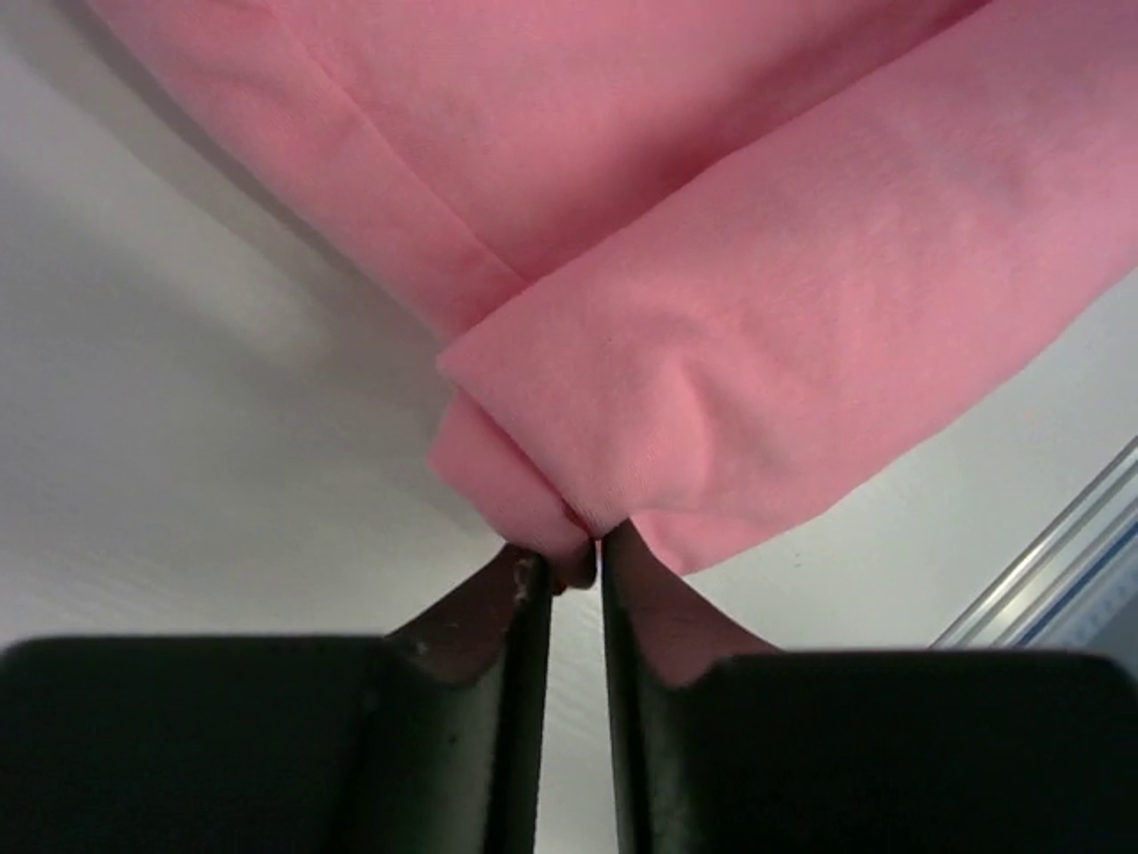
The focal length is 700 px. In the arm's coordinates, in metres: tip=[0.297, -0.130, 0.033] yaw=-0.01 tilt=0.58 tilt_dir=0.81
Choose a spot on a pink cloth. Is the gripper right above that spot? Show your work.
Pink cloth: pixel (721, 248)
Spot straight below the gripper: (571, 517)
Offset right in the picture ≈ 0.031 m
Offset up in the picture ≈ 0.054 m
Picture right, in the arm's axes = (cos(yaw), sin(yaw)) = (cos(-0.01), sin(-0.01)) = (1.000, -0.010)
Picture up, in the arm's axes = (-sin(yaw), cos(yaw)) = (0.010, 1.000)
Move = offset right × picture right + offset up × picture up = 0.031 × (1.000, -0.010) + 0.054 × (0.010, 1.000) = (0.032, 0.054) m
Target = tip + move = (0.297, -0.130) + (0.032, 0.054) = (0.329, -0.076) m
Length of the move = √(0.032² + 0.054²) = 0.063 m
Lined up (within 0.02 m)? 0.063 ≥ 0.02, so no
